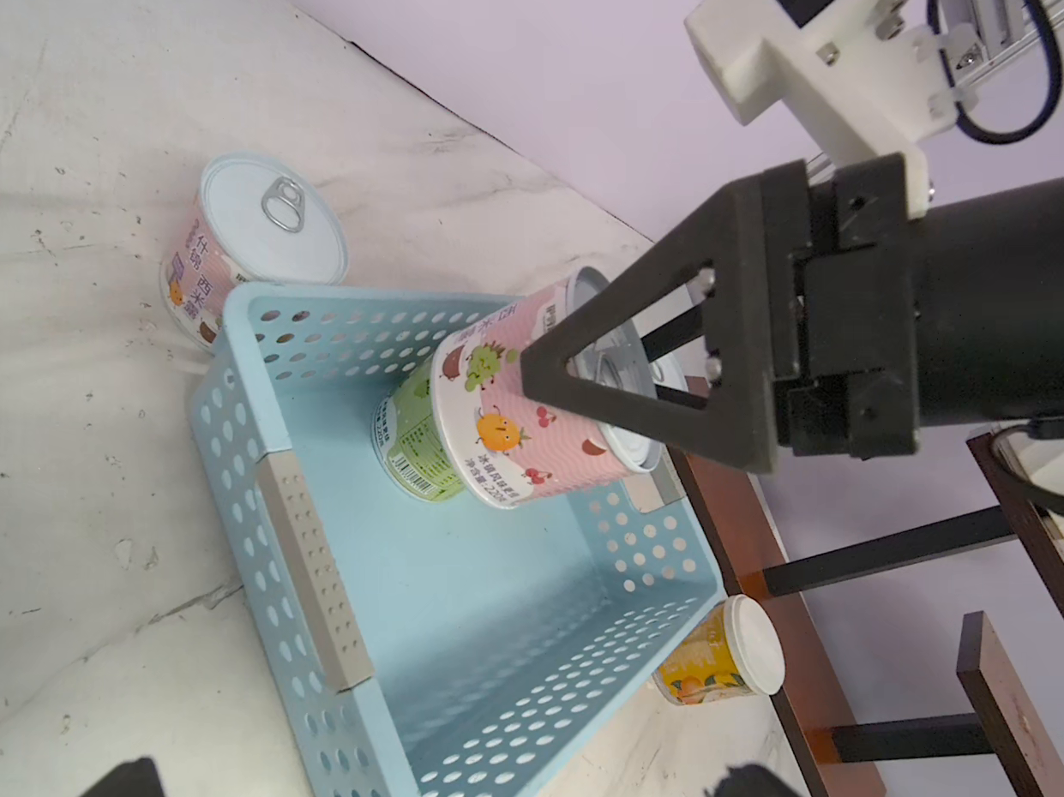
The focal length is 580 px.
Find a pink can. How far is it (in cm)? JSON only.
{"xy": [263, 229], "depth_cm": 27.0}
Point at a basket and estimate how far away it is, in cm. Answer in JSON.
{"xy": [463, 629], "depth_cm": 33.6}
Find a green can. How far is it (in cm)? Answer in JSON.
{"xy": [411, 453], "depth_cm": 32.7}
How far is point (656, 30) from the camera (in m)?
0.538
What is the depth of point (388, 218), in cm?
43.8
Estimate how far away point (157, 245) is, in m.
0.299
